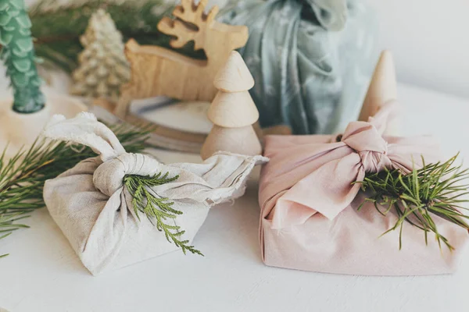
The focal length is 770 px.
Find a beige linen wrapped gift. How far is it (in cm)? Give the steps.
Position in the image: (111, 200)
Edges: (45, 199), (242, 191)
Size in pixels = √((242 - 45)² + (199 - 191)²) = 197 px
Real size ≈ 15.9 cm
Depth = focal length · real size / size in pixels = 770 · 15.9 / 197 = 62.1 cm
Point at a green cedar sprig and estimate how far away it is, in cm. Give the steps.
Position in the image: (157, 207)
Edges: (134, 175), (201, 255)
Size in pixels = √((201 - 134)² + (255 - 175)²) = 104 px
Real size ≈ 8.3 cm
Depth = focal length · real size / size in pixels = 770 · 8.3 / 104 = 61.5 cm
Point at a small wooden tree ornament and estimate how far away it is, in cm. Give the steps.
Position in the image: (233, 111)
Edges: (230, 151), (236, 51)
Size in pixels = √((236 - 230)² + (151 - 51)²) = 100 px
Real size ≈ 8.7 cm
Depth = focal length · real size / size in pixels = 770 · 8.7 / 100 = 67.0 cm
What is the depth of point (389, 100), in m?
0.706
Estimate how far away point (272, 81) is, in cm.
76.4
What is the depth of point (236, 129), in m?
0.679
